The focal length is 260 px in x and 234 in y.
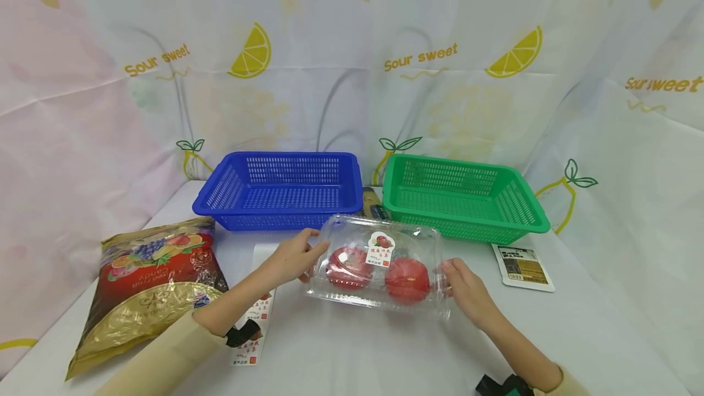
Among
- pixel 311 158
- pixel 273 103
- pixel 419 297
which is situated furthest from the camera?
pixel 311 158

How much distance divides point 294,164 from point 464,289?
0.525 m

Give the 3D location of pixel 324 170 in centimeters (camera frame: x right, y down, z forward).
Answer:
(-9.4, -8.4, 71.1)

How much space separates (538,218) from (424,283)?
1.030 feet

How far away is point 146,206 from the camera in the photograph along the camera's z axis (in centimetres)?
59.2

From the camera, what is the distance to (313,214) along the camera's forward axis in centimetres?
63.5

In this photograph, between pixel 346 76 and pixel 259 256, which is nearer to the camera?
pixel 259 256

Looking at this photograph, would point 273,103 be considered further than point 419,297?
Yes

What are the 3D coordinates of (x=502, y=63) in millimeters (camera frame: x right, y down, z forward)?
(315, -329, 568)

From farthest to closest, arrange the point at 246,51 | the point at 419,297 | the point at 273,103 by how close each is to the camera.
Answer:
the point at 273,103
the point at 246,51
the point at 419,297

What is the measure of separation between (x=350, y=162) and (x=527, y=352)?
0.534 m

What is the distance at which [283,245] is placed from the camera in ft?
1.300

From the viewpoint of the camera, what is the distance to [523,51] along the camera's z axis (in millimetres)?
549

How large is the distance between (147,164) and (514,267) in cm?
84.5

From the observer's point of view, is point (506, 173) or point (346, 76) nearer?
point (346, 76)

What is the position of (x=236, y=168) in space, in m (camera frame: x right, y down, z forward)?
(-0.321, -0.086, 0.679)

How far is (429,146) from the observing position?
0.691 meters

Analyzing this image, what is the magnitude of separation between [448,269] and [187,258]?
44.5cm

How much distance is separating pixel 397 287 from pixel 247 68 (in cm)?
57.4

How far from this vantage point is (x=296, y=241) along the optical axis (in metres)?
0.402

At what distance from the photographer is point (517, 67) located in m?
0.569

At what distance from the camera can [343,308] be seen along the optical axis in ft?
1.483

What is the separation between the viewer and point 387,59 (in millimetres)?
557
